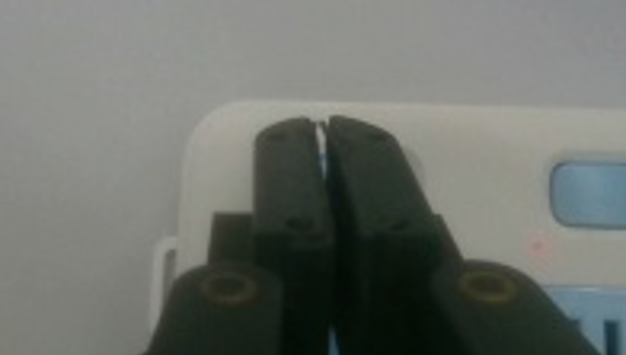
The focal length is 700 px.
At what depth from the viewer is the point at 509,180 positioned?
126mm

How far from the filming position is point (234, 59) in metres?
0.158

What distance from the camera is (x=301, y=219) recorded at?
0.081 meters

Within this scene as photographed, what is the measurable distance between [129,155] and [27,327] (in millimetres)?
44

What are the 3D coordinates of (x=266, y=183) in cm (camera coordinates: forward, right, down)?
(8.7, -0.6, 0.1)

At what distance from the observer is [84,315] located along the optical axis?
15.0 centimetres

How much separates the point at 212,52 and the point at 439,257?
0.096m

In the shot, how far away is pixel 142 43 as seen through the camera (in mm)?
158

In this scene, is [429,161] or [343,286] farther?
[429,161]

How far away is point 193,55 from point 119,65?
0.017 m

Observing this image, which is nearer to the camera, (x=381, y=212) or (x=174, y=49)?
(x=381, y=212)

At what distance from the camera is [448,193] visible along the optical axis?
0.125 m

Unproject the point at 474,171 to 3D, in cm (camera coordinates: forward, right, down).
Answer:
(12.6, 2.8, -0.1)

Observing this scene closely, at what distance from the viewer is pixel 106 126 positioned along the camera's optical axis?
156 mm

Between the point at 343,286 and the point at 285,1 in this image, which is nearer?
the point at 343,286

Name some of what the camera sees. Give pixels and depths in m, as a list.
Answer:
- white power strip (605,273): 0.124 m

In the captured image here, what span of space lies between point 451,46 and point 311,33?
32 mm

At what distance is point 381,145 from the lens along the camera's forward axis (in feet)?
0.308
